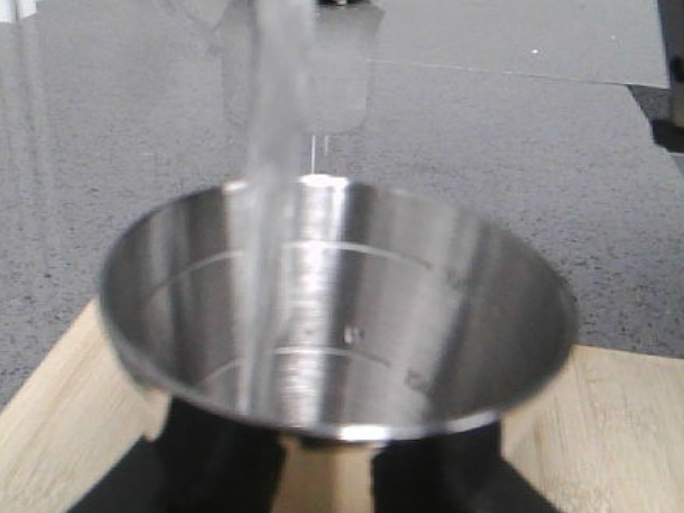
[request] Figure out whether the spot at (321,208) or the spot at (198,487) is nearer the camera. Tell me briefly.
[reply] I'd say the spot at (198,487).
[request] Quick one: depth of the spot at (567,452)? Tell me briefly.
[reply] The depth is 262 mm.
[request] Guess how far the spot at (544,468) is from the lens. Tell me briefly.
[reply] That's 255 mm.
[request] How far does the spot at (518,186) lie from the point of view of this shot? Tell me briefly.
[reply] I'd say 494 mm.
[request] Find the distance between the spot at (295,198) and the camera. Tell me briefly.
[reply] Maybe 96 mm.
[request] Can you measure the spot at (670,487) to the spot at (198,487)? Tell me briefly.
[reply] I'd say 218 mm.
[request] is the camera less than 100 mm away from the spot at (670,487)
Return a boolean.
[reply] False
